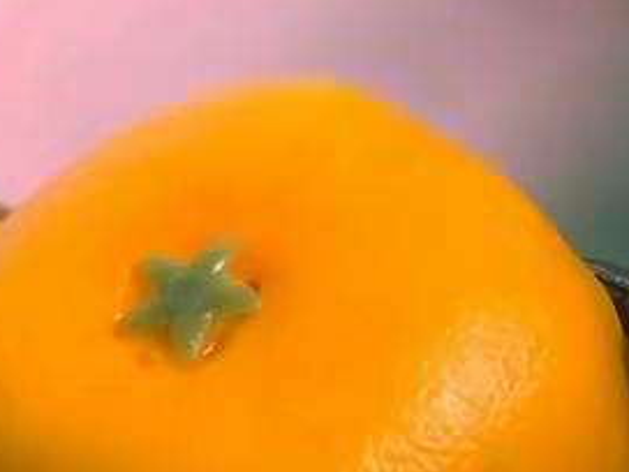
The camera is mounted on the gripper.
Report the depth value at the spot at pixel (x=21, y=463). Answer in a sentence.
Seen from the camera, the spot at pixel (x=21, y=463) lies at a depth of 7.0 cm.

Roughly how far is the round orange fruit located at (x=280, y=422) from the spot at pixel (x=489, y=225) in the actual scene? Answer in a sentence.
The distance separating the round orange fruit located at (x=280, y=422) and the spot at pixel (x=489, y=225) is roughly 2.6 cm.

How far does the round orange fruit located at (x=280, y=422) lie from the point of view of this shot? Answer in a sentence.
The camera is separated from the round orange fruit located at (x=280, y=422) by 7.0 cm.

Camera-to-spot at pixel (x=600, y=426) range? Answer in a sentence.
In this image, the depth of the spot at pixel (x=600, y=426) is roughly 7.7 cm.

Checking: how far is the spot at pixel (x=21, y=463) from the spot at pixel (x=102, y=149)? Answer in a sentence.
Measured in 3D, the distance from the spot at pixel (x=21, y=463) to the spot at pixel (x=102, y=149) is 3.5 cm.

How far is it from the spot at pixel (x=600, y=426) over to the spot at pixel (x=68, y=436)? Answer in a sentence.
The actual distance between the spot at pixel (x=600, y=426) and the spot at pixel (x=68, y=436) is close to 4.2 cm.

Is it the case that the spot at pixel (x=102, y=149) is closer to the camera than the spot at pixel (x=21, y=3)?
Yes.

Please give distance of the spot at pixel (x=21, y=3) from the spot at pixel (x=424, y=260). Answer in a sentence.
A straight line from the spot at pixel (x=21, y=3) to the spot at pixel (x=424, y=260) would be 25.1 cm long.

